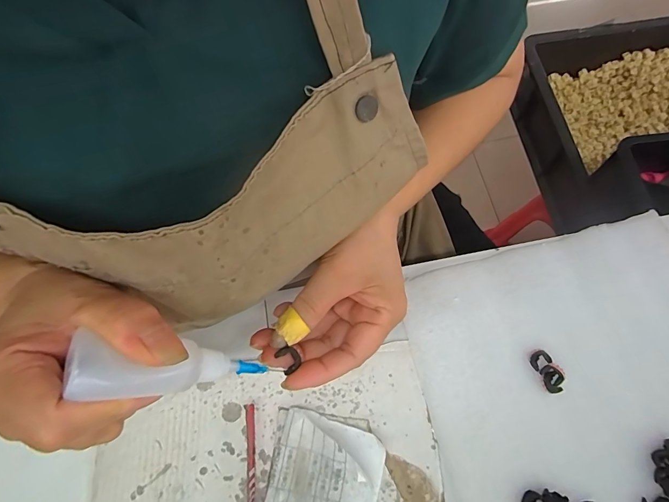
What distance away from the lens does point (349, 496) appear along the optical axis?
0.253m

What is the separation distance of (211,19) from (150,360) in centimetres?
14.3

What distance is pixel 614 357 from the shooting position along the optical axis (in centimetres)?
26.8

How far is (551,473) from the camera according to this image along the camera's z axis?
24.9 cm

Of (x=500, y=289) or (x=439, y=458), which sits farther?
(x=500, y=289)

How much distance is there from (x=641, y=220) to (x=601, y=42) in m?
0.550

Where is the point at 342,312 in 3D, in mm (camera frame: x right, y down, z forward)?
(6, 41, 253)

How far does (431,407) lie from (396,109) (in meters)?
0.208

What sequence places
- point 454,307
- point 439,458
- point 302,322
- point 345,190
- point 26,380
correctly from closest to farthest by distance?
point 26,380 < point 345,190 < point 302,322 < point 439,458 < point 454,307

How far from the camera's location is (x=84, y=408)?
15.8cm

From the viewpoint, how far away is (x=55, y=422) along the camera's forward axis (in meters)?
0.152

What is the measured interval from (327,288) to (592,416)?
222 mm

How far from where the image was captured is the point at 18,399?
155 mm

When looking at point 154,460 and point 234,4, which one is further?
point 154,460

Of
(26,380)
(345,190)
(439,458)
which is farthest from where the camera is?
(439,458)

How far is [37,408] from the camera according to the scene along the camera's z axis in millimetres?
153

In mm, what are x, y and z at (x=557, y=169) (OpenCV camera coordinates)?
(374, -137, 595)

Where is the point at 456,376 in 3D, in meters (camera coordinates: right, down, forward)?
(0.092, 0.094, 0.275)

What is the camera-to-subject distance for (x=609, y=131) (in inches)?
25.51

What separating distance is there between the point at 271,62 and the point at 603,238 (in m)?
0.298

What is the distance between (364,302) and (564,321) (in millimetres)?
170

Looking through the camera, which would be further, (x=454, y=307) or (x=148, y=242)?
(x=454, y=307)

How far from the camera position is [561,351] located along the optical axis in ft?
0.895
